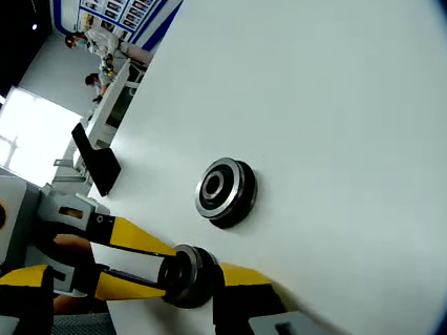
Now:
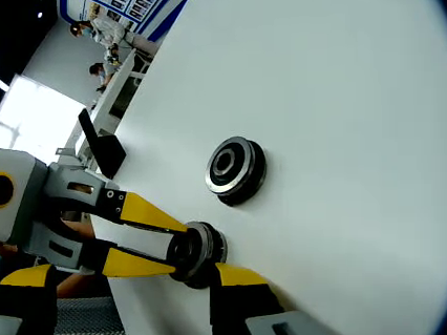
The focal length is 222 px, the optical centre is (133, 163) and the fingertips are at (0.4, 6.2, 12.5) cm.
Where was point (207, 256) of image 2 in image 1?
[197, 279]
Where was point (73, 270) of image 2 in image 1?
[67, 293]
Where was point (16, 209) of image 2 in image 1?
[9, 234]
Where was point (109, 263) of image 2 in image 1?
[101, 287]
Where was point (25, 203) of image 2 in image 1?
[18, 227]
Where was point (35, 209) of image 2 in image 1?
[28, 232]
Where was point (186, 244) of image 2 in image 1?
[176, 268]
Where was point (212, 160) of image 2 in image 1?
[201, 183]
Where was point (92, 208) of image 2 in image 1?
[83, 233]
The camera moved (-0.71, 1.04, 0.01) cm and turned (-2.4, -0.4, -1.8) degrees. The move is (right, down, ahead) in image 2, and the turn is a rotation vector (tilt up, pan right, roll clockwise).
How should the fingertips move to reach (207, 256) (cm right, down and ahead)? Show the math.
In image 1: (197, 279)
Lens distortion: too large to triangulate
Depth ≈ 11.5 cm
Right of the camera ≈ 4.3 cm
Down from the camera ≈ 5.4 cm
From the fingertips = (right, down, depth) - fingertips = (4.3, 5.4, 11.5) - (0.4, 6.2, 12.5) = (3.9, -0.8, -1.0) cm
Would the fingertips close on that exact spot? maybe
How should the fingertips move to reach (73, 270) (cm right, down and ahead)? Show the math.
In image 1: (67, 293)
Lens distortion: too large to triangulate
Depth ≈ 14.6 cm
Right of the camera ≈ -4.4 cm
Down from the camera ≈ 7.9 cm
From the fingertips = (right, down, depth) - fingertips = (-4.4, 7.9, 14.6) - (0.4, 6.2, 12.5) = (-4.8, 1.7, 2.1) cm
Would the fingertips close on that exact spot? no
